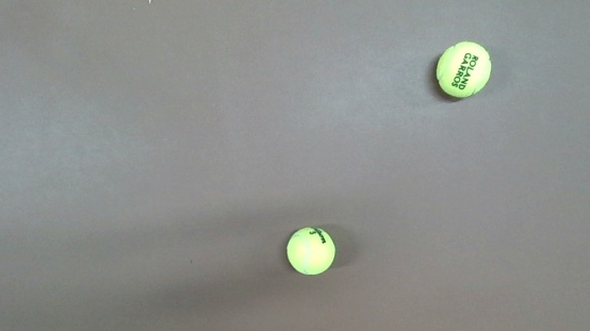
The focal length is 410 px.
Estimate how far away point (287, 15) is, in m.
0.560
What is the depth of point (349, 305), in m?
0.646
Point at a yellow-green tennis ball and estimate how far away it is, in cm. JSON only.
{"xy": [462, 69], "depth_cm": 51.1}
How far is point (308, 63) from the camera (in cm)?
57.3
